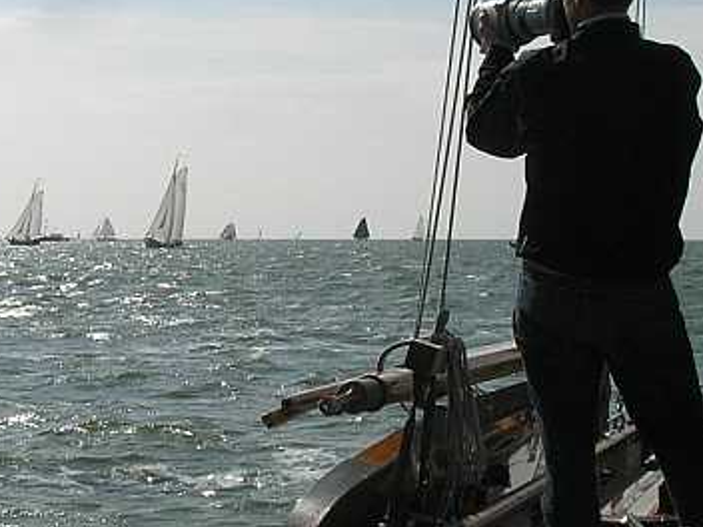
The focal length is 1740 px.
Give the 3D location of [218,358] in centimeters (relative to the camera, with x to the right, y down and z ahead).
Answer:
(-225, 161, 2949)

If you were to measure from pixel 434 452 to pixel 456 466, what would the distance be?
84 millimetres

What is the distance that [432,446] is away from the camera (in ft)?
17.4

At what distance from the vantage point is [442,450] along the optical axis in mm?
5326

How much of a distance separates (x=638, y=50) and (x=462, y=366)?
1.81 meters

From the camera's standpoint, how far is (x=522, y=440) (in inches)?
258

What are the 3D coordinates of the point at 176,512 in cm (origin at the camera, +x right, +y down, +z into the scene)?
(-131, 186, 1301)

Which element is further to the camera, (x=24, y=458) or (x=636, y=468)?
(x=24, y=458)

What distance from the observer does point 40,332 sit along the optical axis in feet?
126

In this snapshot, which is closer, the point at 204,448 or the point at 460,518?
the point at 460,518

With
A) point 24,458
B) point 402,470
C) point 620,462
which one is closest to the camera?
point 402,470

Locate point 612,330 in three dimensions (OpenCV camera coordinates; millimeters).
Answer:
(555, 143, 3720)

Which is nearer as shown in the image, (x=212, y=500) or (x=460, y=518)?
(x=460, y=518)

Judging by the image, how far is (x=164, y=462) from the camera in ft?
52.3

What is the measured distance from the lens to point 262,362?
28.1 meters

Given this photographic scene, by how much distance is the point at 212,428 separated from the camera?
18.3 m

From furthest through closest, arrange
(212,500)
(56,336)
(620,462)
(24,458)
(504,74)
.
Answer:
(56,336)
(24,458)
(212,500)
(620,462)
(504,74)

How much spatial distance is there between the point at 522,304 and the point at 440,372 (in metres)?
1.40

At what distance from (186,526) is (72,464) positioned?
149 inches

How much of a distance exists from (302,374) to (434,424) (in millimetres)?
20395

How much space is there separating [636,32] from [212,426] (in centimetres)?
1520

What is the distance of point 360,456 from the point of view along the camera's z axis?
5470 millimetres

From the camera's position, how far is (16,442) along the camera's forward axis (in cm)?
1755
